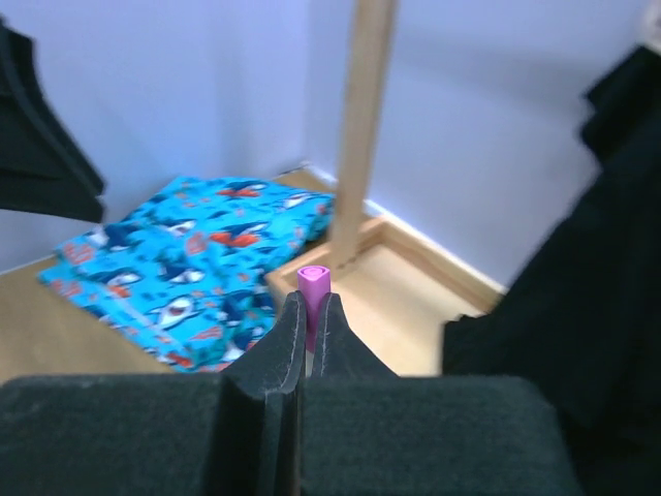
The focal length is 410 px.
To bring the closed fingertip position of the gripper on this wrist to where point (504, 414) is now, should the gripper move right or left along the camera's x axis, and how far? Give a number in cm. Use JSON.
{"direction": "right", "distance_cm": 2.0}

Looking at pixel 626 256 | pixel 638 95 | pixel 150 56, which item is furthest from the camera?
pixel 150 56

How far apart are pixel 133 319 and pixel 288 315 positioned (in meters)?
0.464

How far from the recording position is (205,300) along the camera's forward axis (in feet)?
1.803

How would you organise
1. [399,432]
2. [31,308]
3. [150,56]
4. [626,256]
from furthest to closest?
[150,56] → [31,308] → [626,256] → [399,432]

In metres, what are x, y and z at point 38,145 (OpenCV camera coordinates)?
(-0.169, -0.060, 0.230)

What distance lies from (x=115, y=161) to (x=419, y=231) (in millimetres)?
514

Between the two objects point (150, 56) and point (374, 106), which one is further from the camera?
point (150, 56)

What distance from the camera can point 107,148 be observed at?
2.007ft

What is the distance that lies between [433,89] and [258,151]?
0.366 meters

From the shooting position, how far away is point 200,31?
0.610 meters

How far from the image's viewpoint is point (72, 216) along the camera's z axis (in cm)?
25.4

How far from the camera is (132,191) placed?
67.5 centimetres

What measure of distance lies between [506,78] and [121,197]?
1.987ft

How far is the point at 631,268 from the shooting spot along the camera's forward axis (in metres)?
0.307

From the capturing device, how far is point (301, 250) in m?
0.597

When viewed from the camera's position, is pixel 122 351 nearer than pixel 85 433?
No

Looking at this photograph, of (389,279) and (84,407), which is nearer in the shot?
(84,407)

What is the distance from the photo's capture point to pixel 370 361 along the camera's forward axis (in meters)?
0.086

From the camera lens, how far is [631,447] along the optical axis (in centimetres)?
30.0

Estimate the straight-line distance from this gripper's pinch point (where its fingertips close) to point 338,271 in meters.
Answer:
0.439

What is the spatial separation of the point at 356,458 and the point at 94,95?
2.205ft

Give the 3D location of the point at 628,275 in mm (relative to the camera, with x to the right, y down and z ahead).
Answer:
(227, 19, 308)

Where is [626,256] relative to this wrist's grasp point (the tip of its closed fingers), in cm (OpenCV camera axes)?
(24.1, -1.4, 17.2)

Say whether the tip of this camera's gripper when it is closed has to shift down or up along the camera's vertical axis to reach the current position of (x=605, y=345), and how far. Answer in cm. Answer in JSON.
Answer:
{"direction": "down", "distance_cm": 5.7}

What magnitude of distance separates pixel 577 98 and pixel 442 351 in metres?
0.333

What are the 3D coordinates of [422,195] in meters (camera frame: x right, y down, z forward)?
(0.150, -0.091, 0.681)
